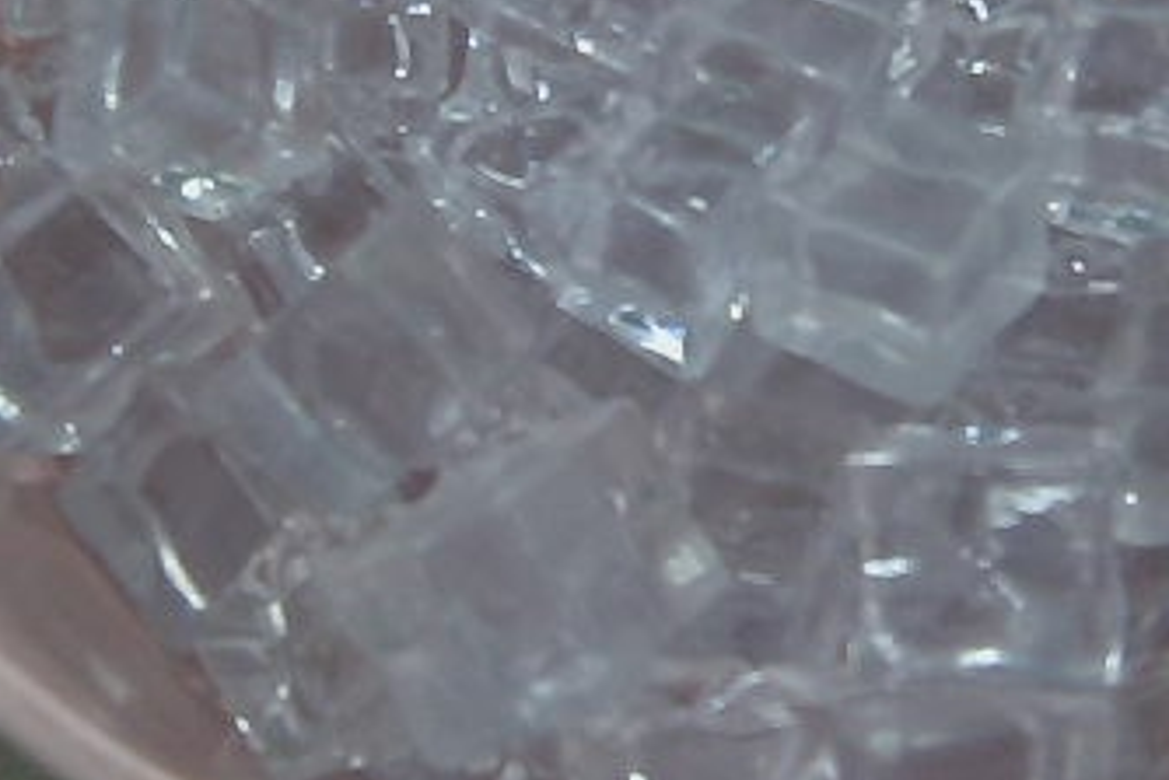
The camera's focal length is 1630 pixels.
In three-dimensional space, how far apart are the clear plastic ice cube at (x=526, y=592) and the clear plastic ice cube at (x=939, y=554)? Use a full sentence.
In the real scene, the clear plastic ice cube at (x=526, y=592) and the clear plastic ice cube at (x=939, y=554) are separated by 3.6 centimetres, point to point.
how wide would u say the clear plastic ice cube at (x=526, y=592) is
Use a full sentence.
Edge to edge, the clear plastic ice cube at (x=526, y=592) spans 2.7 centimetres.
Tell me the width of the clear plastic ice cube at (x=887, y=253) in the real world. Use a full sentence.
For the clear plastic ice cube at (x=887, y=253), the width is 2.9 centimetres.
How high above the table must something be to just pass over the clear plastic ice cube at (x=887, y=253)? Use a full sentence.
Measured up from the table, the highest point of the clear plastic ice cube at (x=887, y=253) is at 6.1 centimetres.
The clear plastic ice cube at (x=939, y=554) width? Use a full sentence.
Edge to edge, the clear plastic ice cube at (x=939, y=554) spans 2.6 centimetres.
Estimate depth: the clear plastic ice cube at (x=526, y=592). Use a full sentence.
Looking through the camera, the clear plastic ice cube at (x=526, y=592) is about 14.4 centimetres away.
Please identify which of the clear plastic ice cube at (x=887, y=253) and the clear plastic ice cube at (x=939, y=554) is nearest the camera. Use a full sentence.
Of the clear plastic ice cube at (x=887, y=253) and the clear plastic ice cube at (x=939, y=554), the camera is closer to the clear plastic ice cube at (x=939, y=554).
